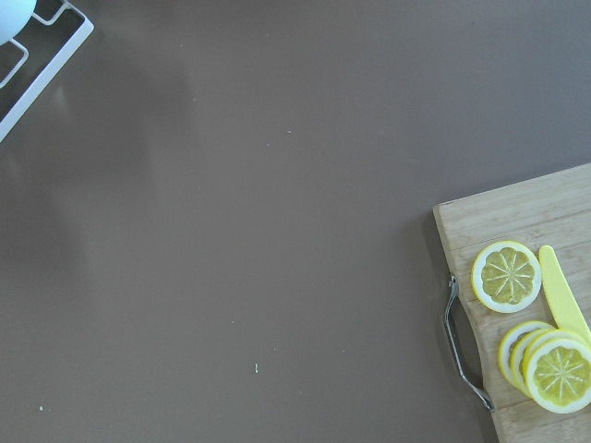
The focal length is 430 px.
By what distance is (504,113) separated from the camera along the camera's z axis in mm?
385

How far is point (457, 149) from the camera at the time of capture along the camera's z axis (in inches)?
15.04

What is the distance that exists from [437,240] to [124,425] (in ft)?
1.014

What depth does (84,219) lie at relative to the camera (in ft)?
1.231

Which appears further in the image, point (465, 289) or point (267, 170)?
point (267, 170)

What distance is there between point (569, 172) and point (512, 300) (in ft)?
0.410

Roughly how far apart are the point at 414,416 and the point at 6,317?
1.172ft

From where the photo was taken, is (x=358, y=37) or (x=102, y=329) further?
(x=358, y=37)

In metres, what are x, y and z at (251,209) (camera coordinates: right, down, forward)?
(-0.039, -0.013, 0.376)

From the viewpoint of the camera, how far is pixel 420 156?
381 millimetres

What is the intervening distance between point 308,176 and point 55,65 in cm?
24.9

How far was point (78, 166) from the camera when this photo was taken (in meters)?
0.379

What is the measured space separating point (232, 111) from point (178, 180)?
0.256 ft

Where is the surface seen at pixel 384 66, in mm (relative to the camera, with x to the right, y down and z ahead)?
(80, -142, 388)

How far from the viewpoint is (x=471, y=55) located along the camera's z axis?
0.390 meters

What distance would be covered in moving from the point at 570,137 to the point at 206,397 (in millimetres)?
392

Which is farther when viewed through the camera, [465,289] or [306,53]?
[306,53]

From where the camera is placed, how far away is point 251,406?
0.361m

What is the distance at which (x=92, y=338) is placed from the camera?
14.41 inches

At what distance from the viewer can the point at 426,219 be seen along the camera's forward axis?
0.376 m

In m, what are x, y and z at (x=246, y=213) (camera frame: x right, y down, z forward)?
(-0.044, -0.009, 0.376)
